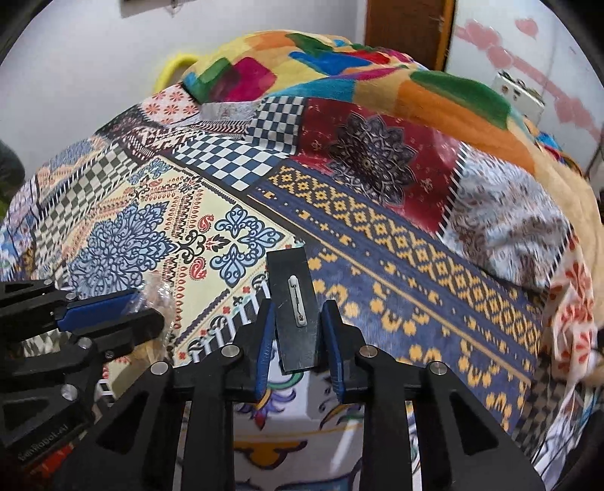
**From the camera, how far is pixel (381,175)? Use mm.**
240 millimeters

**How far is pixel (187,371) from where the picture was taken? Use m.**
0.068 meters

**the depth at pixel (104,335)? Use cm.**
7.4 centimeters

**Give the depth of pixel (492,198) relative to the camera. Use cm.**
16.2 centimeters

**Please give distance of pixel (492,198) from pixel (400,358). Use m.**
0.181 meters

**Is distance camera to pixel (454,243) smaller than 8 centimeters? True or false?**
False

